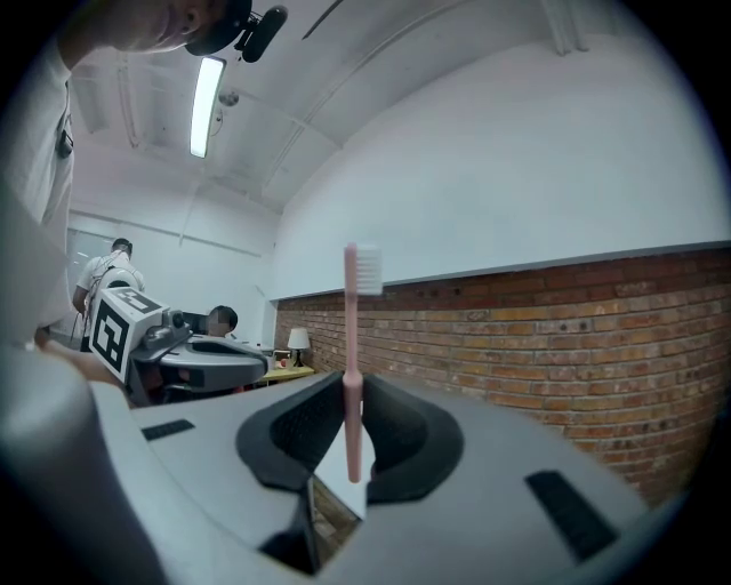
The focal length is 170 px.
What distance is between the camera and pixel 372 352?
103.7cm

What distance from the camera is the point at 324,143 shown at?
1.484 meters

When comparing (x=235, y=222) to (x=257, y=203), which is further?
(x=257, y=203)

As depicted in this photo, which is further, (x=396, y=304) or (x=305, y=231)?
(x=305, y=231)

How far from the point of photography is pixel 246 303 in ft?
6.946

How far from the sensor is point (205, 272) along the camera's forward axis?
68.74 inches

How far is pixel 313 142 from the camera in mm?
1466

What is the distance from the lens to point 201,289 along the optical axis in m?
1.706

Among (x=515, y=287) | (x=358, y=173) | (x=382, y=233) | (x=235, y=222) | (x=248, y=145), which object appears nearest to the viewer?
(x=515, y=287)

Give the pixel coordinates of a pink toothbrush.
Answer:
(352, 365)

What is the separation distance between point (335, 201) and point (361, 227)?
1.759 ft

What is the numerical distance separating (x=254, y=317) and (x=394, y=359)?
2.110m

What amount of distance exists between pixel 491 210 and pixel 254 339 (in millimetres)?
2752

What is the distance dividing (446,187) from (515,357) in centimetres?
80.3

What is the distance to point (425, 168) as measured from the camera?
31.46 inches

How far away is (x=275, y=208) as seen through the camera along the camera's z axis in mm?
2481

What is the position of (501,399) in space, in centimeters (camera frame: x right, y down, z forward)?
(56.5, 43.6, 51.7)

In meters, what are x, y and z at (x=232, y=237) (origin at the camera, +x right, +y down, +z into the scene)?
(-1.803, -0.760, 2.017)
